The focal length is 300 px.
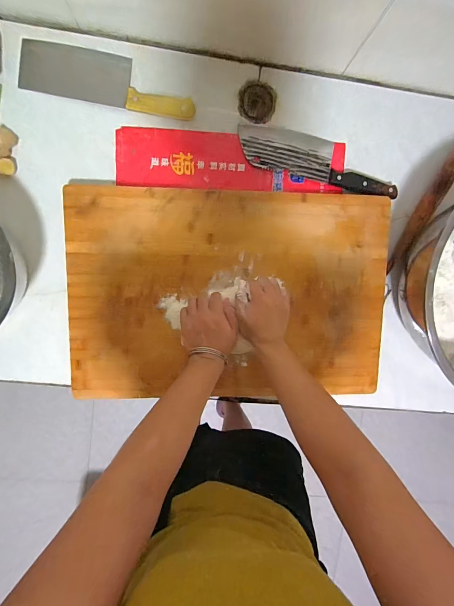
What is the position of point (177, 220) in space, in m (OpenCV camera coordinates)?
(-0.086, -0.143, 0.514)

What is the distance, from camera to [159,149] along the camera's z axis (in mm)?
516

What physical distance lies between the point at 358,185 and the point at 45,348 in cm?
65.5

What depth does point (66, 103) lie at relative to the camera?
49.5 cm

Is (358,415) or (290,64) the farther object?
(358,415)

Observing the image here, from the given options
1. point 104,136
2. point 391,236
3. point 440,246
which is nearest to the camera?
point 440,246

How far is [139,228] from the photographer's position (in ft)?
1.673

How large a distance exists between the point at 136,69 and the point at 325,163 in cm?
36.3

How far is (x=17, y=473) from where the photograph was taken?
4.497 ft

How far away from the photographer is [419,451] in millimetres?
1460

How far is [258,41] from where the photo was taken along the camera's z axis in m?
0.506

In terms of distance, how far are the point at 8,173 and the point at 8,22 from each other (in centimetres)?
23.8

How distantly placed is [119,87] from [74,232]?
26.1 cm

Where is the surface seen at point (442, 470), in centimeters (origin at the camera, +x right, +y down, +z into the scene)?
(105.1, 81.8, 145.5)

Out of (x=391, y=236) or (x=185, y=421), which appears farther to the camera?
(x=391, y=236)

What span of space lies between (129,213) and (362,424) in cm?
141.7

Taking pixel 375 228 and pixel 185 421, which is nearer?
pixel 185 421

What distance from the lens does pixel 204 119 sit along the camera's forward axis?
1.703 feet

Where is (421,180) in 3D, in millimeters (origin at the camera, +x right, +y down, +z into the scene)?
(369, -233, 564)

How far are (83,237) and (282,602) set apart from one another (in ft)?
1.705

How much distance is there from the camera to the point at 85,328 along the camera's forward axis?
527mm

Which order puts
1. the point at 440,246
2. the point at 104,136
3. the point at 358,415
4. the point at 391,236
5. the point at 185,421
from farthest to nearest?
the point at 358,415
the point at 391,236
the point at 104,136
the point at 440,246
the point at 185,421

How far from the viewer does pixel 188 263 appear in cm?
52.8
